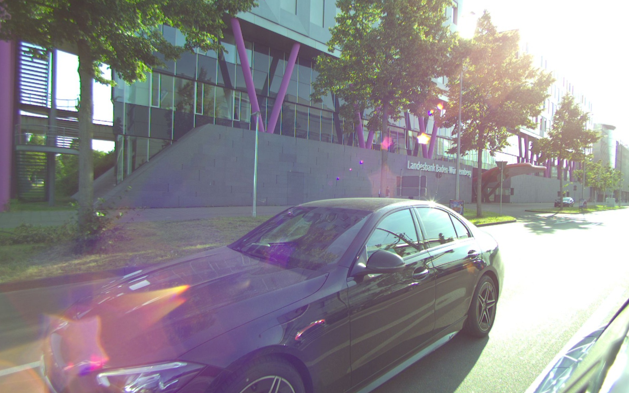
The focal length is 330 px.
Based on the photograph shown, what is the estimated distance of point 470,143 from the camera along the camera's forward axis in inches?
802

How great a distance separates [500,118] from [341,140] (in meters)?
13.1

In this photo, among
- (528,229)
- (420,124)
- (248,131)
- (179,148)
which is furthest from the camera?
(420,124)

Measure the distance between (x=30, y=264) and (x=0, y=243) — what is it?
2.56 metres

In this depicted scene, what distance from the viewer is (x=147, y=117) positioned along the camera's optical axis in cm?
1967

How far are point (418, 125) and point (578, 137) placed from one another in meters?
14.5

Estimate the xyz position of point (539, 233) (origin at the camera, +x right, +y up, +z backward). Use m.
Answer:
(8.88, -1.39, -13.07)

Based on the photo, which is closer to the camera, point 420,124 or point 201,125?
point 201,125

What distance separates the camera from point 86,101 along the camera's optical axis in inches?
278

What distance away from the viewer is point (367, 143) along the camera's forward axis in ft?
98.2

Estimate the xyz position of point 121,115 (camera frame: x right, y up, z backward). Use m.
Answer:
(-11.21, 4.51, -18.79)

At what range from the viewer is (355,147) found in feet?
93.2

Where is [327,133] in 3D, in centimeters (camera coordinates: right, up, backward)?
(115, 529, -2864)

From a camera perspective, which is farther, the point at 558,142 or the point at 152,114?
the point at 558,142

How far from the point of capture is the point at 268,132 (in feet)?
74.1

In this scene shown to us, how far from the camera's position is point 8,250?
258 inches

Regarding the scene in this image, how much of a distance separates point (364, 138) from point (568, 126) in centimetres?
1900

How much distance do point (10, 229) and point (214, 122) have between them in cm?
1397

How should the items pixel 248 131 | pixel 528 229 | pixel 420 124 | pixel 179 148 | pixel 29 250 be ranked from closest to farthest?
1. pixel 29 250
2. pixel 528 229
3. pixel 179 148
4. pixel 248 131
5. pixel 420 124

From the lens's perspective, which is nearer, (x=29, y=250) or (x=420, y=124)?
(x=29, y=250)

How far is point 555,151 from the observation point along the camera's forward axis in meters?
33.6

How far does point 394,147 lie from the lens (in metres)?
34.6

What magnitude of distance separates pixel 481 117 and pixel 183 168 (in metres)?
17.3
